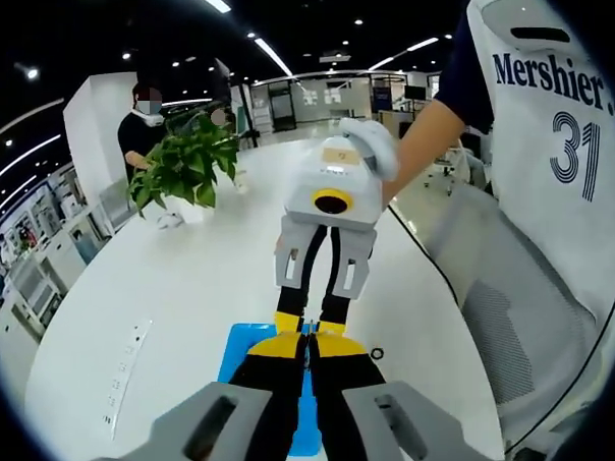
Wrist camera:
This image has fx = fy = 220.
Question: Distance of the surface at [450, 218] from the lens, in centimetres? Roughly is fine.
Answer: 36

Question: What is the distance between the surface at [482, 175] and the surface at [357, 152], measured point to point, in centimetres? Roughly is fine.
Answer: 242

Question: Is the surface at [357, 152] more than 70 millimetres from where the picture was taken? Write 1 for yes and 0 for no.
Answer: 1

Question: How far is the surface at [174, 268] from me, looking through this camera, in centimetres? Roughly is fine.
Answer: 46

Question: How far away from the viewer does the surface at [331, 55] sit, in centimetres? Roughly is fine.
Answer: 405

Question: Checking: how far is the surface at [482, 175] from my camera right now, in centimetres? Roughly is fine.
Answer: 165

